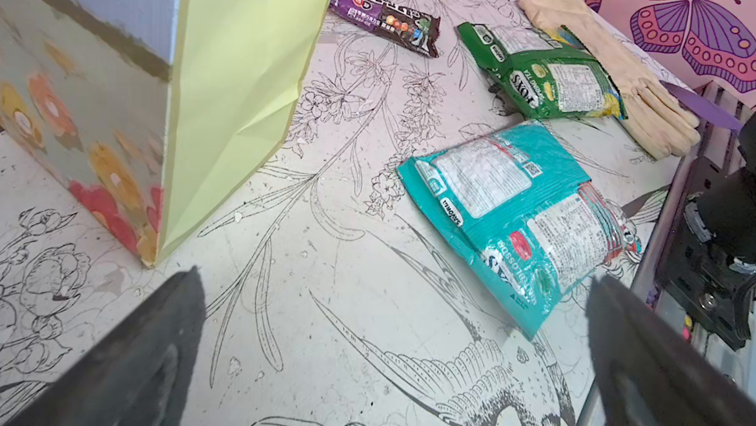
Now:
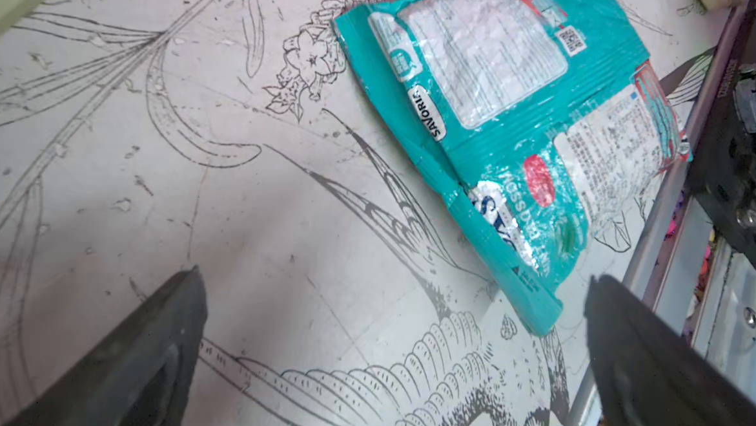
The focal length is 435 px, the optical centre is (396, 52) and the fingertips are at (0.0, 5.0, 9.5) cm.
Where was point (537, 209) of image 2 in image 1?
[522, 262]
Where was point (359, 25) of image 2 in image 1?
[410, 168]
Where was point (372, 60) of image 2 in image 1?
[418, 186]
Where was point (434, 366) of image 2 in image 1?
[473, 369]
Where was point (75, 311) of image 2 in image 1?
[286, 300]
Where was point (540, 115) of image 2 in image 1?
[516, 209]
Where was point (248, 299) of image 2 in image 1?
[364, 309]
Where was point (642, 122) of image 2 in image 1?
[585, 215]
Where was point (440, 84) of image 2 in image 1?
[457, 195]
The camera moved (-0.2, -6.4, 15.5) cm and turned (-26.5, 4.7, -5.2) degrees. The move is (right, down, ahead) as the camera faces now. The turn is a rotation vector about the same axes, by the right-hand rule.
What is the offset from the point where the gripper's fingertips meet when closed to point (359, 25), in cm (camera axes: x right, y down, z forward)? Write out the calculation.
Same point in image 1: (410, 168)
Lens distortion: small, but non-square pixels can throw off triangulation
Depth ≈ 18.2 cm
Right of the camera = (x − centre x) × depth ÷ focal length = (359 − 396) × 18.2 ÷ 435 = -1.5 cm
Down from the camera = (y − centre y) × depth ÷ focal length = (25 − 52) × 18.2 ÷ 435 = -1.1 cm
Offset = (right, down, depth) − fingertips = (-1.5, -1.1, 18.2) − (0.0, 5.0, 9.5) = (-1.5, -6.1, 8.7) cm
Would the fingertips close on that exact spot? no
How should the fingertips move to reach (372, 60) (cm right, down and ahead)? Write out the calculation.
Same point in image 1: (418, 186)
Lens distortion: small, but non-square pixels can throw off triangulation
Depth ≈ 17.9 cm
Right of the camera = (x − centre x) × depth ÷ focal length = (372 − 396) × 17.9 ÷ 435 = -1.0 cm
Down from the camera = (y − centre y) × depth ÷ focal length = (60 − 52) × 17.9 ÷ 435 = 0.3 cm
Offset = (right, down, depth) − fingertips = (-1.0, 0.3, 17.9) − (0.0, 5.0, 9.5) = (-1.0, -4.7, 8.4) cm
Would the fingertips close on that exact spot? no
